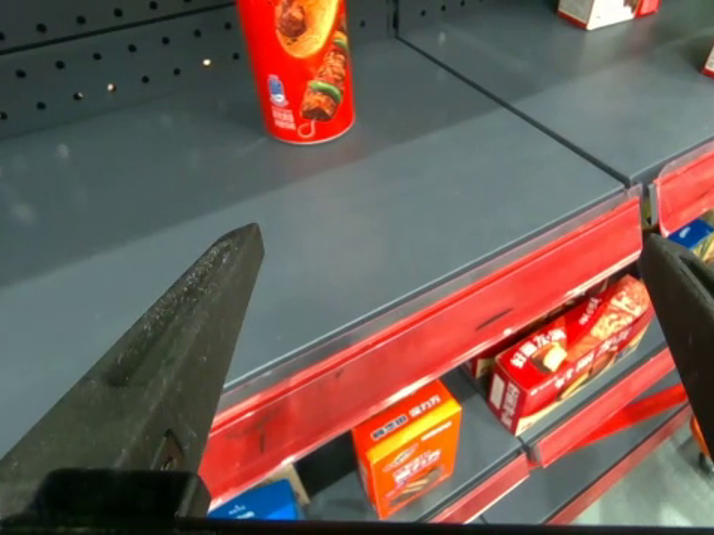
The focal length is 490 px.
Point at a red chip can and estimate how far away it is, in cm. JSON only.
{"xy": [295, 28], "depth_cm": 28.9}
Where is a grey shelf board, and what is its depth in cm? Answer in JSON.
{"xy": [87, 205], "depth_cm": 30.9}
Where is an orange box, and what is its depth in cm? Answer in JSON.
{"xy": [406, 439], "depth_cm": 46.9}
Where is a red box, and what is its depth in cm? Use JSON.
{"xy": [568, 351], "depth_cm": 61.0}
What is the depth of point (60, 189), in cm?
32.1
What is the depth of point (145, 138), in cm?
35.9
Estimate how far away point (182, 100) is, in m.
0.398
